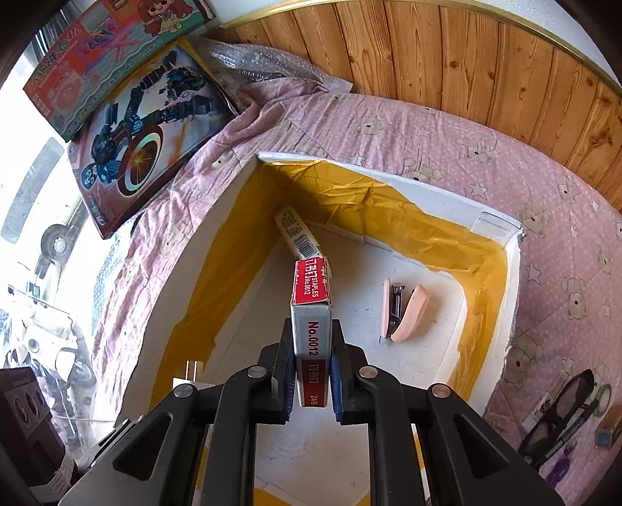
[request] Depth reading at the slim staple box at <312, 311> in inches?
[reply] 3.3 in.
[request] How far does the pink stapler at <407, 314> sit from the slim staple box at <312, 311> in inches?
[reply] I get 5.8 in.
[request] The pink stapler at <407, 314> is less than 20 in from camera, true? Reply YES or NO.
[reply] YES
